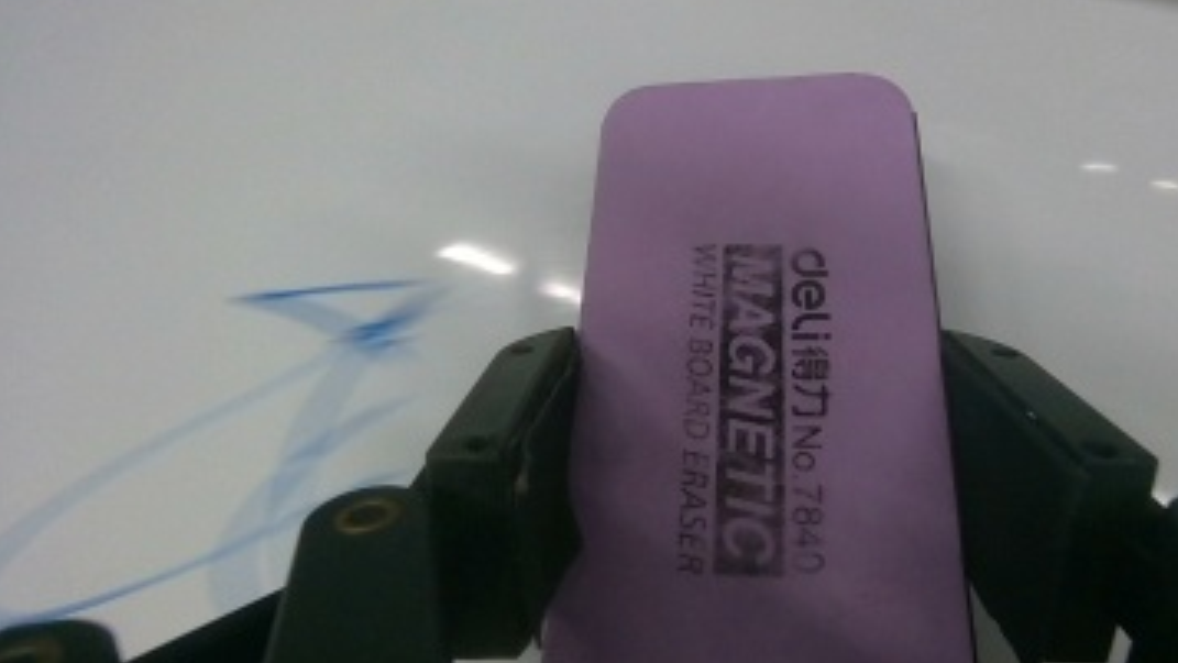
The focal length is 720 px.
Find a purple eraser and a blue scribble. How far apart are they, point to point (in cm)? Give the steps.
Purple eraser: at (757, 621), depth: about 7.8 cm
Blue scribble: at (364, 341), depth: about 14.0 cm
Gap across the image: about 7.7 cm
Depth gap = 14.0 - 7.8 = 6.2 cm
Distance = sqrt(gap across the image^2 + depth gap^2) = sqrt(7.7^2 + 6.2^2) = 9.9 cm
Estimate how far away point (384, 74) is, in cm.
16.8
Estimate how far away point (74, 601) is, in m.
0.124
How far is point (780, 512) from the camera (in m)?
0.081
